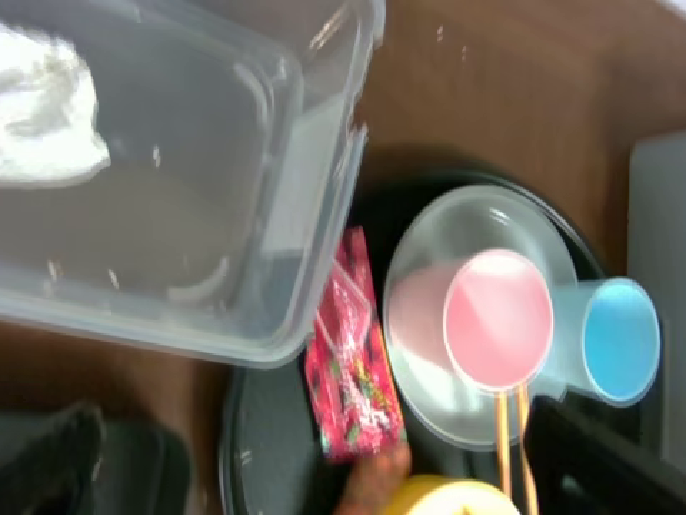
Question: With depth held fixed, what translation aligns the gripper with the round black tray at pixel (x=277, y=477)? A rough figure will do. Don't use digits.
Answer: Two centimetres to the left, eighteen centimetres down

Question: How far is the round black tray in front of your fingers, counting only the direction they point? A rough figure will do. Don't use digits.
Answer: Thirteen centimetres

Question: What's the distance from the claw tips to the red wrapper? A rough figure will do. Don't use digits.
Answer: Twenty centimetres

